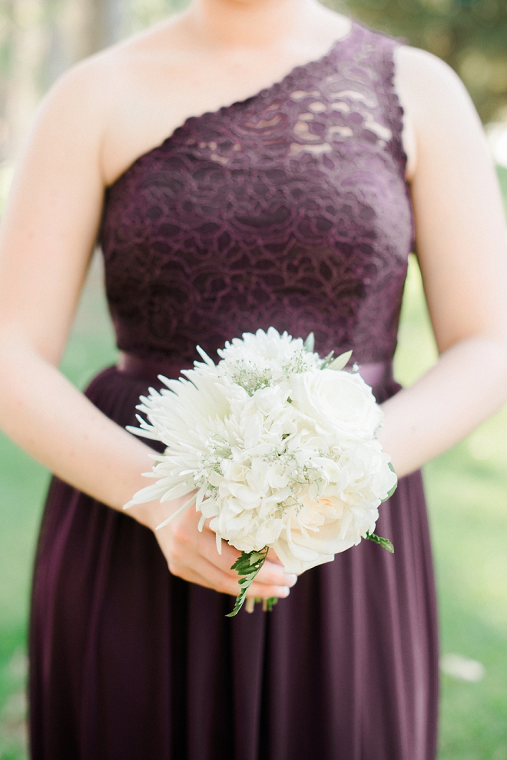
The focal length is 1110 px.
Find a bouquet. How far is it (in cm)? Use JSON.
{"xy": [270, 452], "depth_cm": 94.6}
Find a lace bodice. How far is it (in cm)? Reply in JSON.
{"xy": [269, 216], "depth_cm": 119.7}
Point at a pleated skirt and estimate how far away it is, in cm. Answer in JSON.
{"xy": [213, 662], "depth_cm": 123.6}
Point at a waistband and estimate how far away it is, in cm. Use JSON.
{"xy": [174, 370], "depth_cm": 126.0}
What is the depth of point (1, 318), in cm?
119.8
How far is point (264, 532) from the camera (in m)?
0.963
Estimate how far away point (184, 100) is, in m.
1.241
